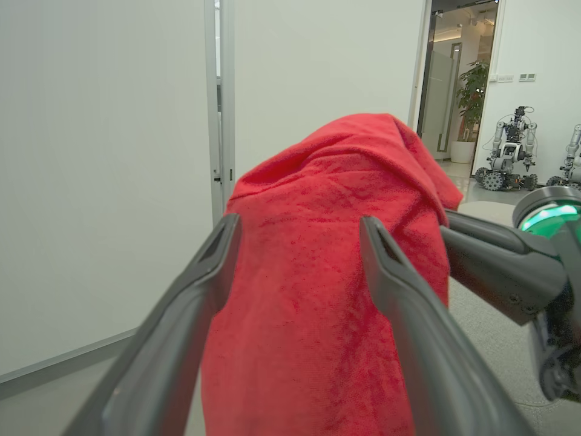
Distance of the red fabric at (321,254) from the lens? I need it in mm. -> 111 millimeters
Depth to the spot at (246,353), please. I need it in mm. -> 117 millimeters
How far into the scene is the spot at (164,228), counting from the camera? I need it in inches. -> 32.1 inches
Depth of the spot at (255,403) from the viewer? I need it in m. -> 0.113 meters
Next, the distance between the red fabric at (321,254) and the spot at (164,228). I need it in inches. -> 31.1 inches
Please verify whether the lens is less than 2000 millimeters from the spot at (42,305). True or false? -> true
